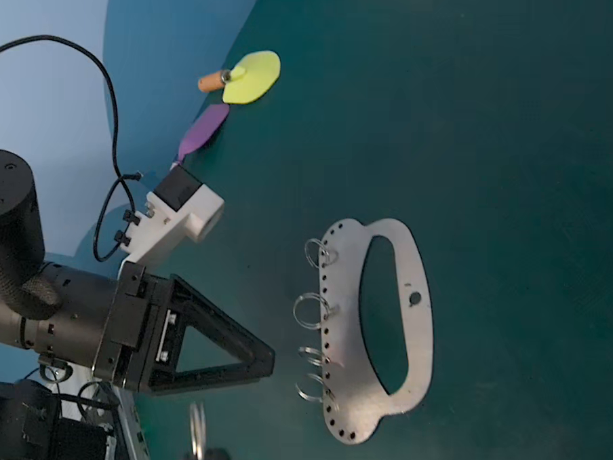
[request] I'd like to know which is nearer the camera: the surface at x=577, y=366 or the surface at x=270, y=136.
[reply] surface at x=577, y=366
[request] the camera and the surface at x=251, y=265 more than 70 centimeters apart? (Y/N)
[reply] N
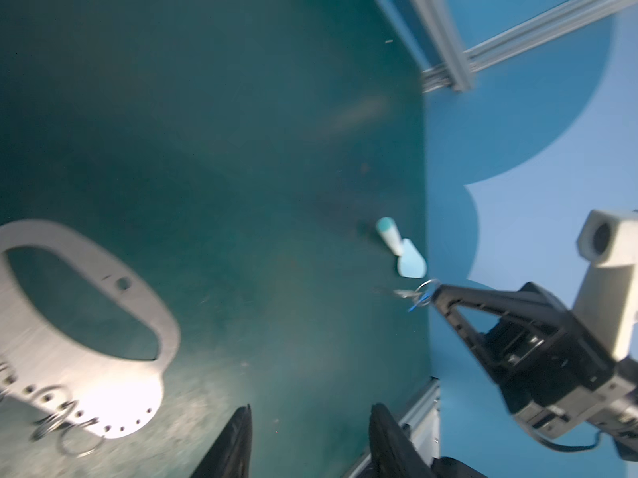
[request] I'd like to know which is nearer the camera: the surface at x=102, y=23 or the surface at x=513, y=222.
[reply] surface at x=102, y=23
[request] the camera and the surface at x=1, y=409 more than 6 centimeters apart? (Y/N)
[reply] Y
